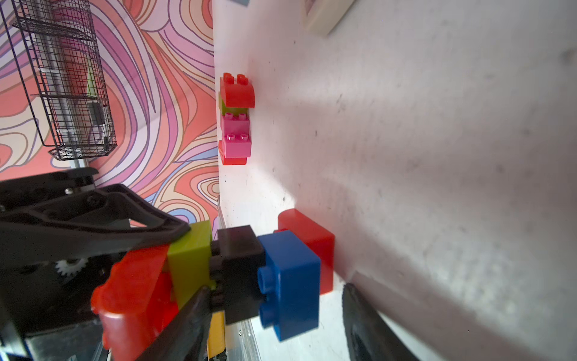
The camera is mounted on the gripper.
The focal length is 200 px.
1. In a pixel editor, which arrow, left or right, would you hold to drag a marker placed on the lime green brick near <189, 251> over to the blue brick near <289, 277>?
Right.
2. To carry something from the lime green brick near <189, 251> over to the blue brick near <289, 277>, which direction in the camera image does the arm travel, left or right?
Right.
